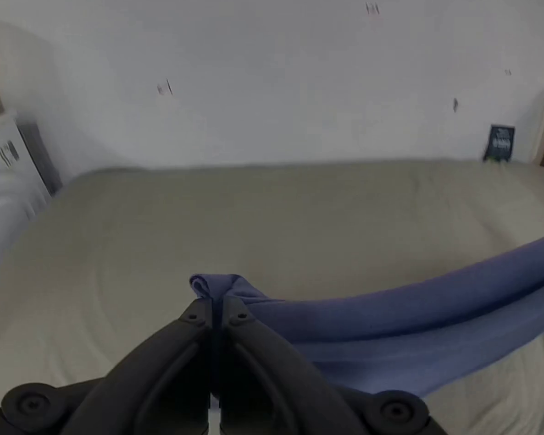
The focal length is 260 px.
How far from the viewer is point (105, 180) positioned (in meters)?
0.745

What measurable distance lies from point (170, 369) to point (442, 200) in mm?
729

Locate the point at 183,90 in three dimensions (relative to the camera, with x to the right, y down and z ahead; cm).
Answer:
(-25.7, -38.7, 68.9)

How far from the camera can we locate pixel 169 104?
2.348 feet

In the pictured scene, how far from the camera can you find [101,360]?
313 mm

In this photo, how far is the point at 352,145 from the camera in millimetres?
813

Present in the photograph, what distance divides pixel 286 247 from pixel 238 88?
1.595 ft

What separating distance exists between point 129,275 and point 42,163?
90.8 centimetres

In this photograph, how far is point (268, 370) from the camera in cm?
6.9

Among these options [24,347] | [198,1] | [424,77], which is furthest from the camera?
[424,77]

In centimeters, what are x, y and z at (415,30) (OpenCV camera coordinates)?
(46.0, -52.3, 57.1)

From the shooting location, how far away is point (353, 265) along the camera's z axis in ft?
1.549

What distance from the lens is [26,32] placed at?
1.513 feet

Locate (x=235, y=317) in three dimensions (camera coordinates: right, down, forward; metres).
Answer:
(-0.013, 0.039, 0.095)

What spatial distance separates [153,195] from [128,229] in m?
0.150

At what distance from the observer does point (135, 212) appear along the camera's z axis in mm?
609

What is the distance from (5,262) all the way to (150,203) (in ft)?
1.522

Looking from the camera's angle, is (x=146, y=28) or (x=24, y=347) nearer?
(x=24, y=347)

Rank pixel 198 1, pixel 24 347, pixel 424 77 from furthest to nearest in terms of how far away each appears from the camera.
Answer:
1. pixel 424 77
2. pixel 198 1
3. pixel 24 347

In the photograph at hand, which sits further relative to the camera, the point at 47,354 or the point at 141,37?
the point at 141,37

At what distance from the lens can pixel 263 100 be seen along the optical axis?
72.1 cm

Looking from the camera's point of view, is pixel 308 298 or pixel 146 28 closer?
pixel 308 298

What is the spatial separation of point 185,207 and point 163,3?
1.939 feet
